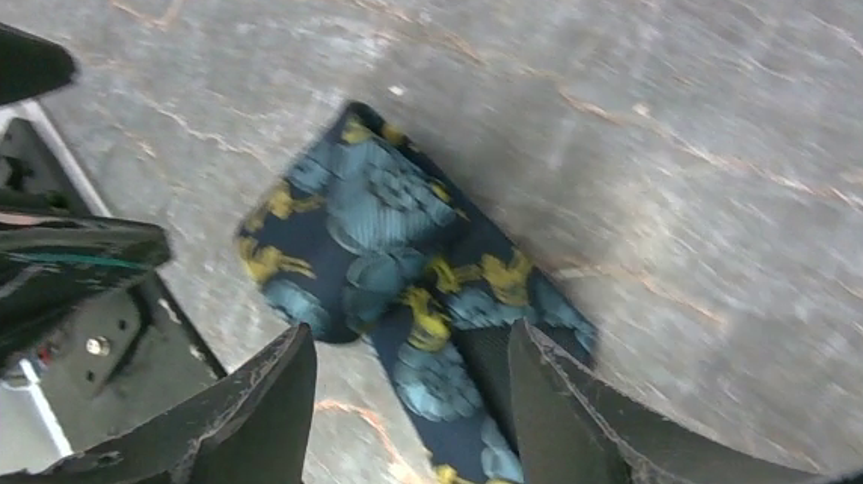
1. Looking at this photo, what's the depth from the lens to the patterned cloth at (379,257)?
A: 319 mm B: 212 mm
B
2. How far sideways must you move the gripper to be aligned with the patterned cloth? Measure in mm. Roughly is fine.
left by 11 mm
